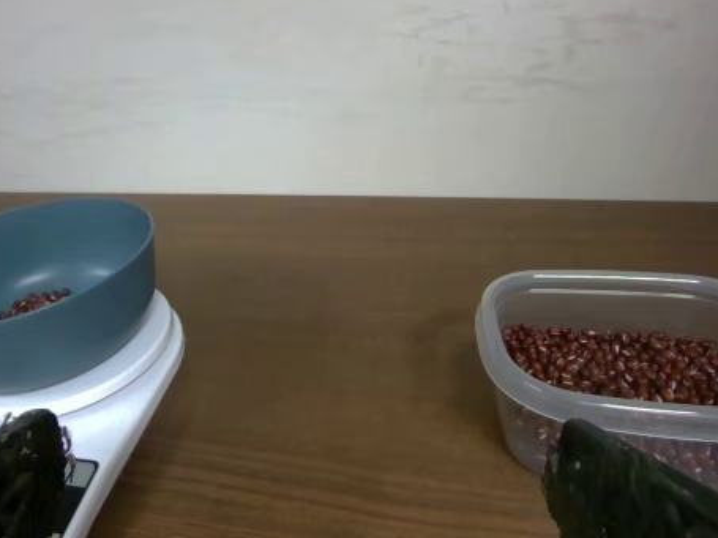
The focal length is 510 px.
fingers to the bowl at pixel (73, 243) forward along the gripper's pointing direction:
29 cm.
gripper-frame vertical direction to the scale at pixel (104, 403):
Down.
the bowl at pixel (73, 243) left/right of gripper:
Left.
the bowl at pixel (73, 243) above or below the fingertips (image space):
Above.
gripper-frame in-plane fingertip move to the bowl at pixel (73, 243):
Left: 19 cm / down: 9 cm.
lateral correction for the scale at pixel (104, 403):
Left.
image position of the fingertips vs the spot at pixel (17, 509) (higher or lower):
Higher.
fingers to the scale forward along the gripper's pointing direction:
17 cm.
